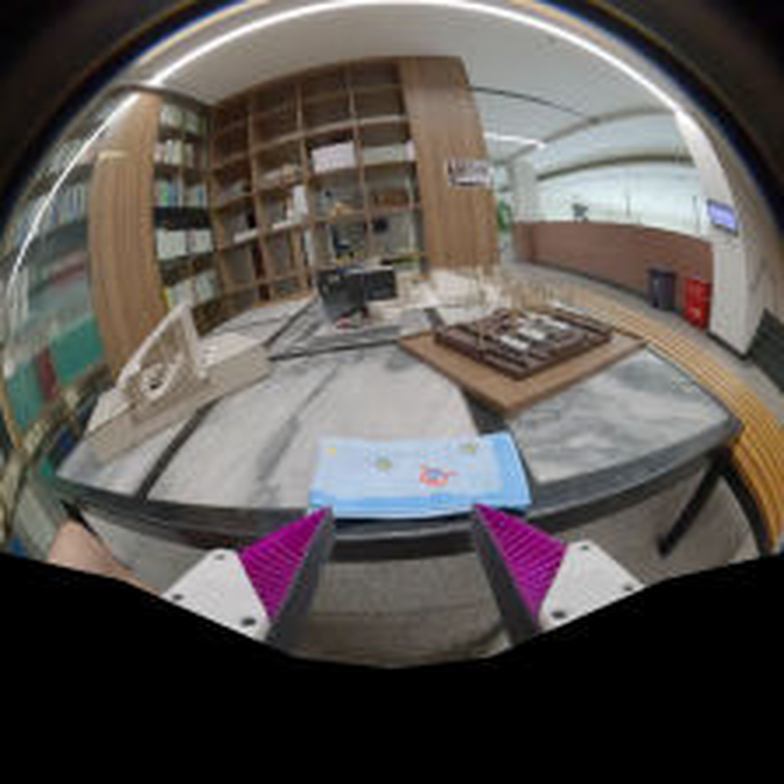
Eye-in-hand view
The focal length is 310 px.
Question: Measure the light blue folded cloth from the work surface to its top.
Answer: In this pose, the height of the light blue folded cloth is 0.034 m.

